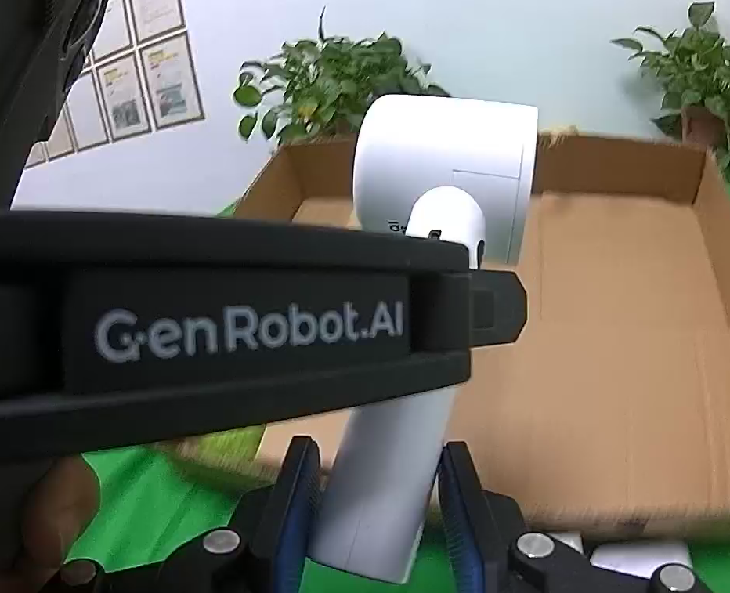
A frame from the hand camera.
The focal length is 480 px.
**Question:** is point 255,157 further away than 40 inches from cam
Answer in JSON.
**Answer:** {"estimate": true}

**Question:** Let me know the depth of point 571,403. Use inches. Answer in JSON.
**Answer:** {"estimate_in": 11.6}

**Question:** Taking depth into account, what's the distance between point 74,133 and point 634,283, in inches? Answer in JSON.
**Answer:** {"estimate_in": 82.1}

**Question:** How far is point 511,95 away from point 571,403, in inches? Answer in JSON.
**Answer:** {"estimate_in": 42.7}

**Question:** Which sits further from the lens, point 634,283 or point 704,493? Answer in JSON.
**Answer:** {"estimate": "point 634,283"}

